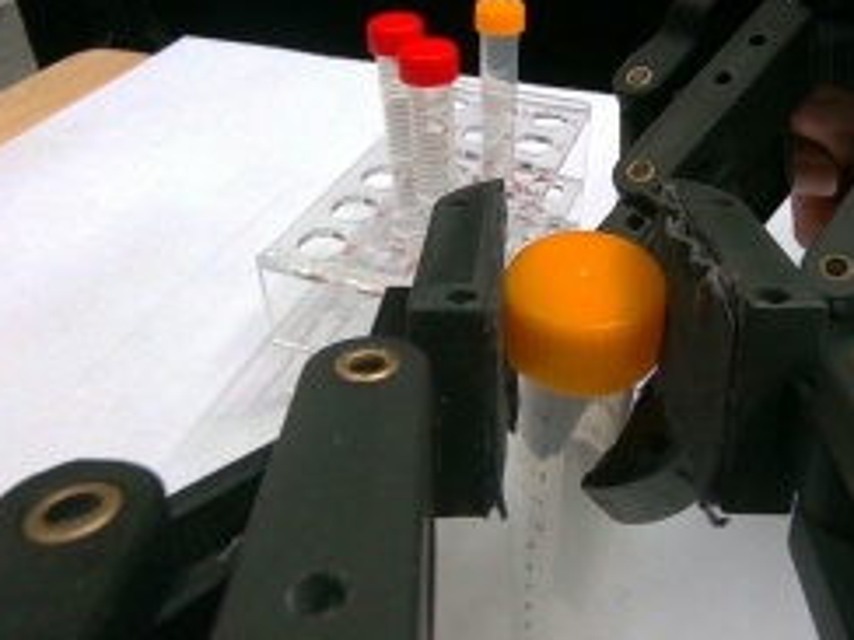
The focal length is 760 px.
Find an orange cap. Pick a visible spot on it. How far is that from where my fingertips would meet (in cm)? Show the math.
Where the fingertips would meet: pixel (575, 271), depth ≈ 11.4 cm
Orange cap: pixel (586, 281), depth ≈ 9.0 cm
Ahead = object depth - fingertip depth = 9.0 - 11.4 = -2.4 cm
Right of the fingertips ≈ -0.1 cm
Down from the fingertips ≈ 0.0 cm
Distance = sqrt(ahead^2 + right^2 + down^2) = sqrt((-2.4)^2 + (-0.1)^2 + 0.0^2) = 2.4 cm
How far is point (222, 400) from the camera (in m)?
0.30
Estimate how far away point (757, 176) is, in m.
0.16
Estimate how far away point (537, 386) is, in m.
0.10
